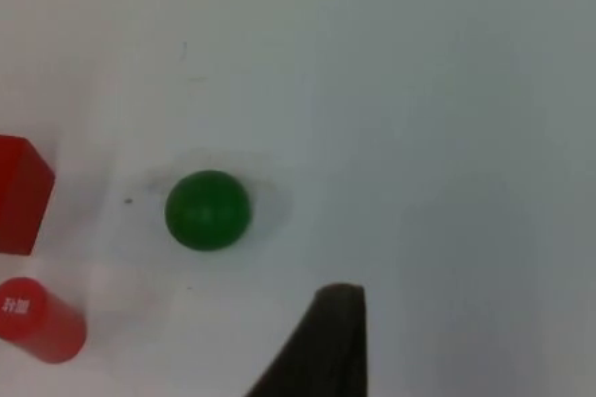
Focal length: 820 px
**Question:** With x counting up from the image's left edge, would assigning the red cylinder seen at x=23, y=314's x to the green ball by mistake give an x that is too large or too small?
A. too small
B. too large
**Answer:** A

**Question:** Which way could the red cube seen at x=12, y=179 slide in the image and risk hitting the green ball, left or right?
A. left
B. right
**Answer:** B

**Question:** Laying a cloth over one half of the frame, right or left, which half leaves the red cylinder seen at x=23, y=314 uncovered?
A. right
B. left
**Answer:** A

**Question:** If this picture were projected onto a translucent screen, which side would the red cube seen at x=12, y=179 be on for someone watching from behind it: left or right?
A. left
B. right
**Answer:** B

